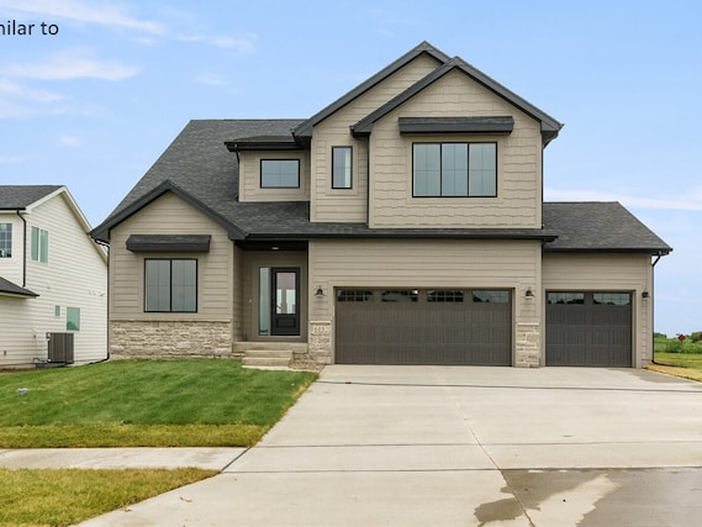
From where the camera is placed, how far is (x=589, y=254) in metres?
22.7

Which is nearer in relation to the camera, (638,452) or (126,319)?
(638,452)

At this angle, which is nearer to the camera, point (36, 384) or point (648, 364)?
point (36, 384)

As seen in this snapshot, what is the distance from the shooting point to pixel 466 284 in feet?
71.7

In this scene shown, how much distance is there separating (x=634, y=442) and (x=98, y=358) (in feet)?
99.3

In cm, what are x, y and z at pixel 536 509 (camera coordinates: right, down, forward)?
(177, 235, 708)

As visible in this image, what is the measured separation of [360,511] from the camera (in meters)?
7.09

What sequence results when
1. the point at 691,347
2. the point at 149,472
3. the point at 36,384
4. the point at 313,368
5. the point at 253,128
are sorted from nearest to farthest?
1. the point at 149,472
2. the point at 36,384
3. the point at 313,368
4. the point at 253,128
5. the point at 691,347

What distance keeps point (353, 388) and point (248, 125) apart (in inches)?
617

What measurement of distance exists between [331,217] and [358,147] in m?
2.34

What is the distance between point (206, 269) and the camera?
73.3ft

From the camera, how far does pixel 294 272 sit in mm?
24027

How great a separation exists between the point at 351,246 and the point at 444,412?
30.5 feet

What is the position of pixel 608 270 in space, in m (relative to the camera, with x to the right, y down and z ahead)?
(7.92, 0.23, 22.74)

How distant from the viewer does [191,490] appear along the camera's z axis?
7.93 meters

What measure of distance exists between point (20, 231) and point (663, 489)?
25481 mm

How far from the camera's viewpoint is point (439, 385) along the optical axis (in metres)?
17.4

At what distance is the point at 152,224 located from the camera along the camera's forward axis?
22567 mm

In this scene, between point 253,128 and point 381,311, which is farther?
point 253,128

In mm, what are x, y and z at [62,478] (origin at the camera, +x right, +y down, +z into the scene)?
(-3260, 2424, 8394)

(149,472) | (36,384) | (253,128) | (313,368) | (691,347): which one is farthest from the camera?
(691,347)

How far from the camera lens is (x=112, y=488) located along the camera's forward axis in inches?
310

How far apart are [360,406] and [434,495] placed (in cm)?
666
